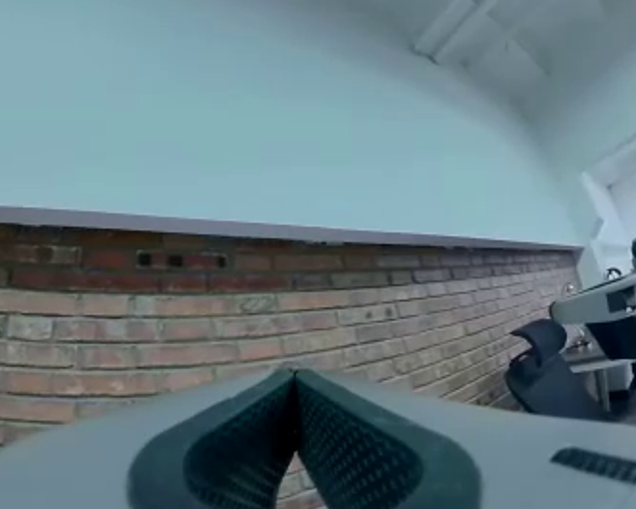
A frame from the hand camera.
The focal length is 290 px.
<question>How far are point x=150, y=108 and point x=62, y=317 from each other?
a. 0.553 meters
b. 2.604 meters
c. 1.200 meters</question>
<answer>a.</answer>
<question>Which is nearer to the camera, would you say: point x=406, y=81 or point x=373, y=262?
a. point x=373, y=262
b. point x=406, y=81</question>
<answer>a.</answer>
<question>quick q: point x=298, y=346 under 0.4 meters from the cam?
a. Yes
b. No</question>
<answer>b.</answer>
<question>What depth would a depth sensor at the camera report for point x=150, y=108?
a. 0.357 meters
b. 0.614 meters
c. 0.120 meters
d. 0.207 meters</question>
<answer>b.</answer>
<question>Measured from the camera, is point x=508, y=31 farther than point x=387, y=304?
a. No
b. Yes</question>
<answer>b.</answer>
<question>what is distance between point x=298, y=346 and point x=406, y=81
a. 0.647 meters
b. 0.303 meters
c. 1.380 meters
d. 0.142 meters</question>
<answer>c.</answer>
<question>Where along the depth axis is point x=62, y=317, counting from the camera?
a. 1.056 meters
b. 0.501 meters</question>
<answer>b.</answer>
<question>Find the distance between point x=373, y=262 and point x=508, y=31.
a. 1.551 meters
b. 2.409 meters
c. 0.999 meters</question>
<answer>b.</answer>
